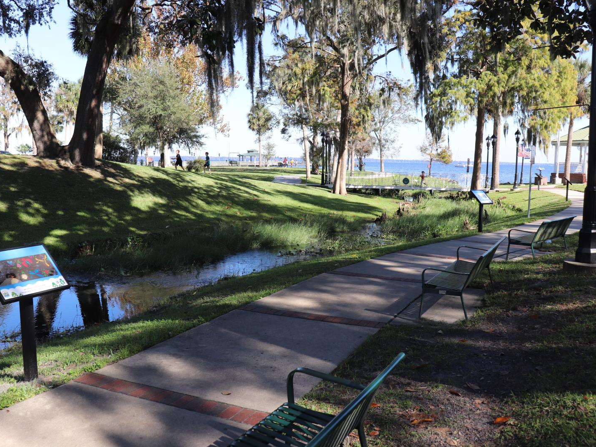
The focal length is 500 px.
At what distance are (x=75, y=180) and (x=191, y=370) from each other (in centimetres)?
1631

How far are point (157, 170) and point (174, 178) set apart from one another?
143 centimetres

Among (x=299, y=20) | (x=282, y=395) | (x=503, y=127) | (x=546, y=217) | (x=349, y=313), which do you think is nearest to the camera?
(x=282, y=395)

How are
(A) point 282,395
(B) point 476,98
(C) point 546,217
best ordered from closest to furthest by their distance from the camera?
(A) point 282,395
(C) point 546,217
(B) point 476,98

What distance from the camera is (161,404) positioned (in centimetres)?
400

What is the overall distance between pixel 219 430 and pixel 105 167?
19.9 m

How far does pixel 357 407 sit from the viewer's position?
257 centimetres

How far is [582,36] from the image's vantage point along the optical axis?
8.61 metres

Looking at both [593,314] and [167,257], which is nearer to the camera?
[593,314]

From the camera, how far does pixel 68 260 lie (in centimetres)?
1272

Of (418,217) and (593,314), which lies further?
(418,217)

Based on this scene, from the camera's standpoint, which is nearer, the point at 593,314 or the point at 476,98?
the point at 593,314

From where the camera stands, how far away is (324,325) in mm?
6063

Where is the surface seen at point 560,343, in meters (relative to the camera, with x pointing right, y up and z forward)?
(2.56, -1.17, 4.93)

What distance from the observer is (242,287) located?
8792 mm

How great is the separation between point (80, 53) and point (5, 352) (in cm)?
2008

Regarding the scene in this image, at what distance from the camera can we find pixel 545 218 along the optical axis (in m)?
17.0

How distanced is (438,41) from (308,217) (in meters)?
10.3

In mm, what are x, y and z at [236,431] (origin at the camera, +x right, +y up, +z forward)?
(-441, -1489, 3555)

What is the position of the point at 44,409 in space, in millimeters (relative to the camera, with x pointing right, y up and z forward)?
(-2019, -1476, 3922)

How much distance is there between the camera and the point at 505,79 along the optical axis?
26.6 metres

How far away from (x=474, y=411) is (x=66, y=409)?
3.18 meters

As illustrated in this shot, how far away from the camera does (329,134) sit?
37876 millimetres
